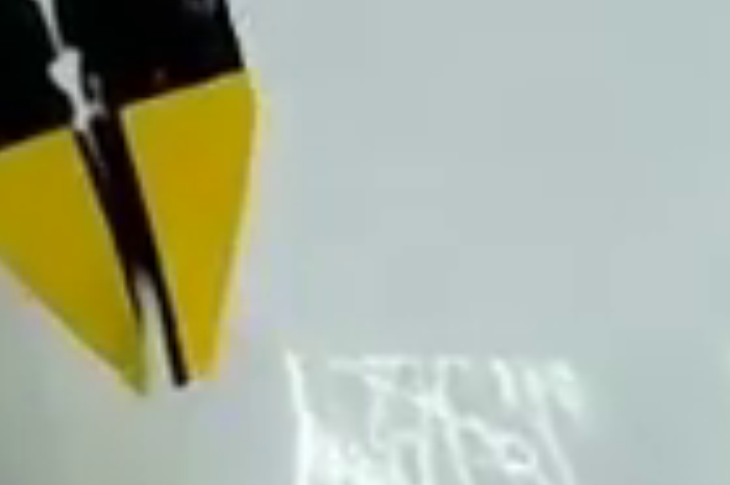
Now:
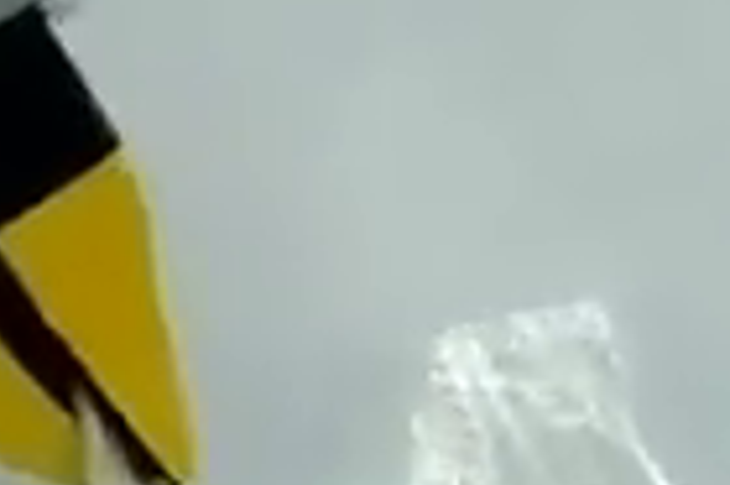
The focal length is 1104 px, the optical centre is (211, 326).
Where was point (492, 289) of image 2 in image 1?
[463, 327]
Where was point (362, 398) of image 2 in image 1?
[323, 401]
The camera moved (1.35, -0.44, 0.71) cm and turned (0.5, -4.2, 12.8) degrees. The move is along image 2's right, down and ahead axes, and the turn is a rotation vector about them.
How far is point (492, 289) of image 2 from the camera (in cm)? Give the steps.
Same point in image 1: (463, 327)
Lens distortion: small
Without the rotation = (463, 327) rotated by (-0.5, 4.2, -12.8) degrees = (544, 271)
Disparity in x = 544 - 492 = 52 px
Pixels from centre = 544 - 211 = 333 px
Depth = (focal length * move right - pixels from centre * move ahead) / disparity = (1104 * 1.35 - 333 * 0.71) / 52 = (1490.4 - 236.43) / 52 = 1253.97 / 52 = 24.1 cm
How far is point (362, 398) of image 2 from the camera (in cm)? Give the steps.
Same point in image 1: (323, 401)
Lens distortion: small
Without the rotation = (323, 401) rotated by (-0.5, 4.2, -12.8) degrees = (420, 375)
Disparity in x = 420 - 362 = 58 px
Pixels from centre = 420 - 211 = 209 px
Depth = (focal length * move right - pixels from centre * move ahead) / disparity = (1104 * 1.35 - 209 * 0.71) / 58 = (1490.4 - 148.39) / 58 = 1342.01 / 58 = 23.1 cm
